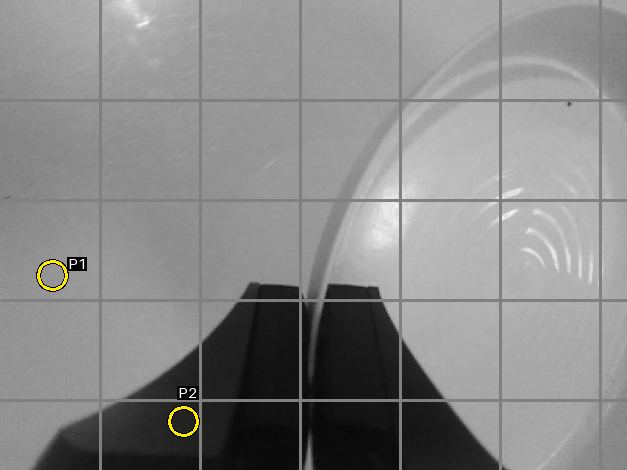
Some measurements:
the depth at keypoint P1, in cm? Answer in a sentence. Along the camera's viewing axis, keypoint P1 is 20.8 cm out.
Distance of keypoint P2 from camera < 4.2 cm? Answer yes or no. no
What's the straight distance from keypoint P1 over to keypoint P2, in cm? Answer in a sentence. The segment joining keypoint P1 and keypoint P2 has a length of 17.1 cm.
